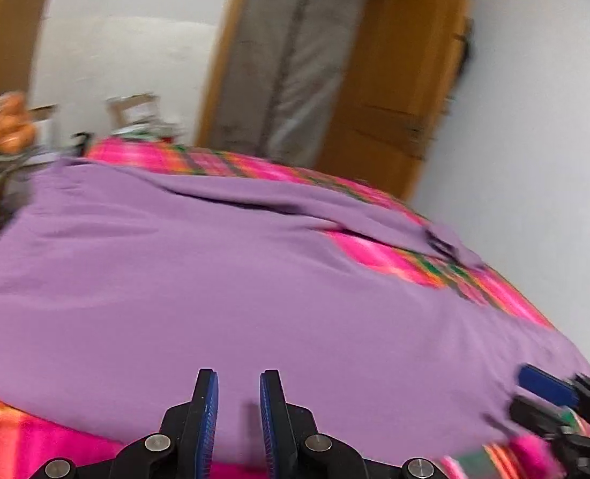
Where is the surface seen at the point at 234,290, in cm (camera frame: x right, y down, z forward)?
(-4.0, 3.4, 21.6)

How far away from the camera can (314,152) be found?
2252mm

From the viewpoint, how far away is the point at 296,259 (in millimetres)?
290

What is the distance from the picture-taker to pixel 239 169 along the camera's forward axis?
584 mm

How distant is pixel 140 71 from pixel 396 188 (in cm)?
135.6

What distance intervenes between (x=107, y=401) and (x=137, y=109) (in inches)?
63.06

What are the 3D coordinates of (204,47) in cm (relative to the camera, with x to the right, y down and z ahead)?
(-41.7, -102.2, 147.2)

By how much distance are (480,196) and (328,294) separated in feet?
4.127

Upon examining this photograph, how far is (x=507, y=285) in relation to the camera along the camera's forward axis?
0.539 metres

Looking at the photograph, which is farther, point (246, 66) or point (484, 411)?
point (246, 66)

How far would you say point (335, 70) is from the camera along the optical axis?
202.3 centimetres

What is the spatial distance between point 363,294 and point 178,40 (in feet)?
5.524

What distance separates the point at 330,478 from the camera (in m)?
0.058

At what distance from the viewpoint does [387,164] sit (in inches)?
56.75

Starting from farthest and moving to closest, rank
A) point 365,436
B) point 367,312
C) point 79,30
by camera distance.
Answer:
1. point 79,30
2. point 367,312
3. point 365,436

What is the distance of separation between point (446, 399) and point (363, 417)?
3.02 inches

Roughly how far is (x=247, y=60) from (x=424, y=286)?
6.283 feet

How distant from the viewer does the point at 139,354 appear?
0.143m

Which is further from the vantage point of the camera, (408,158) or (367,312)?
(408,158)

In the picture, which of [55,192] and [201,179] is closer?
[55,192]

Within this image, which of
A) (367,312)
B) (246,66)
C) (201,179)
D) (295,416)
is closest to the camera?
(295,416)

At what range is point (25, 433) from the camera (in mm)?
83

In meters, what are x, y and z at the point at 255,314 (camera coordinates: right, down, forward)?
(-0.024, 0.047, 0.202)
